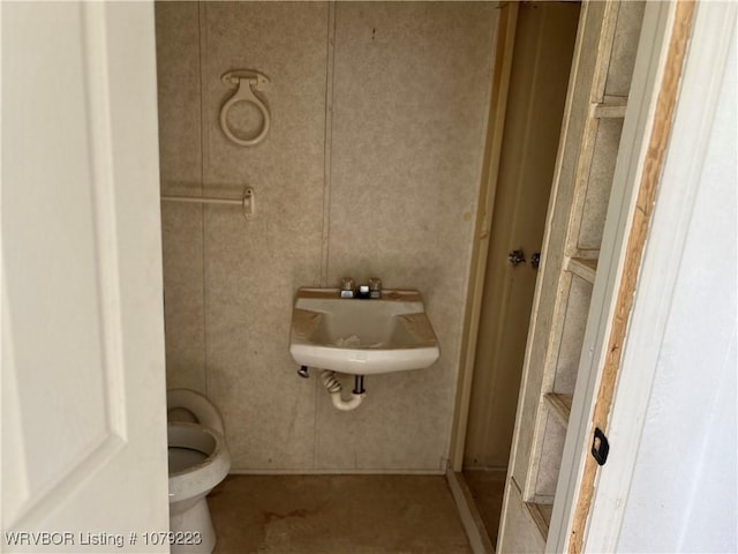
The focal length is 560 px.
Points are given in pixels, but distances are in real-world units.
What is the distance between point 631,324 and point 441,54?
1.52m

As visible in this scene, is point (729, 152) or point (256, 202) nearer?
point (729, 152)

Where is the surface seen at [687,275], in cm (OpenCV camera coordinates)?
(46, 0, 80)

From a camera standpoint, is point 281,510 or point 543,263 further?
point 281,510

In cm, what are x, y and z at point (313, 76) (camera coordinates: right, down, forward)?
(-20, -73, 204)

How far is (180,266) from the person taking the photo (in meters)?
2.18

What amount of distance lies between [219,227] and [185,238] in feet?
0.46

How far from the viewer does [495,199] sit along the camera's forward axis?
216 cm

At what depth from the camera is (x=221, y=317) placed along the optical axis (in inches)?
88.7

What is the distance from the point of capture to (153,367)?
0.85 metres

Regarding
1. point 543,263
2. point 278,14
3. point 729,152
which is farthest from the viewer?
point 278,14

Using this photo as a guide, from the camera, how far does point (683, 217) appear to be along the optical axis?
30.5 inches

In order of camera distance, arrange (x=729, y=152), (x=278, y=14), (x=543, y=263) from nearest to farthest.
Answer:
1. (x=729, y=152)
2. (x=543, y=263)
3. (x=278, y=14)

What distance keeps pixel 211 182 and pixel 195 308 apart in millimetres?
509

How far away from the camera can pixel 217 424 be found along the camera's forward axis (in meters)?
2.31

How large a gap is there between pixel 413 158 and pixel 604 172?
1124 millimetres

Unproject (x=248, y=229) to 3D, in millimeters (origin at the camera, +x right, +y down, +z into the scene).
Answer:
(-468, -186, 2162)

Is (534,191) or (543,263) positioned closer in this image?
(543,263)

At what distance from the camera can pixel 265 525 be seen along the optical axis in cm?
220

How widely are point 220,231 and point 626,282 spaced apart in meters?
1.64

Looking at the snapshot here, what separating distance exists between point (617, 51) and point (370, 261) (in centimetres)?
135

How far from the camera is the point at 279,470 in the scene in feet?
8.15

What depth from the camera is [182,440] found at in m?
2.08
